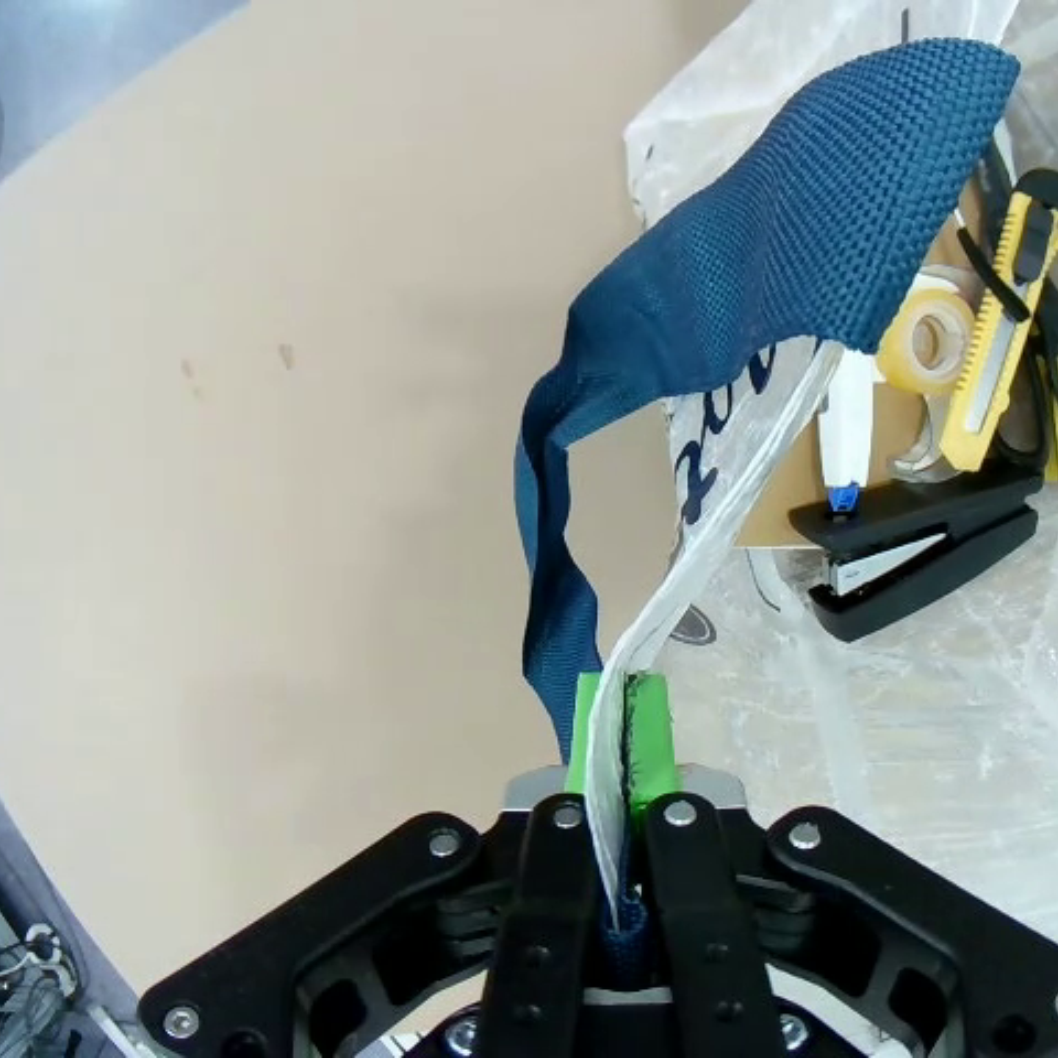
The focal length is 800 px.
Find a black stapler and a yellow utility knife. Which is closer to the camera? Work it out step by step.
Black stapler: pixel (915, 538), depth ≈ 32.6 cm
Yellow utility knife: pixel (1048, 210), depth ≈ 28.5 cm
Comparison: 28.5 < 32.6
Closer to the camera: yellow utility knife
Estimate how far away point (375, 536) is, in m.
0.375
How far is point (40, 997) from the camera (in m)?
1.419
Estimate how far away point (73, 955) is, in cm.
154.9
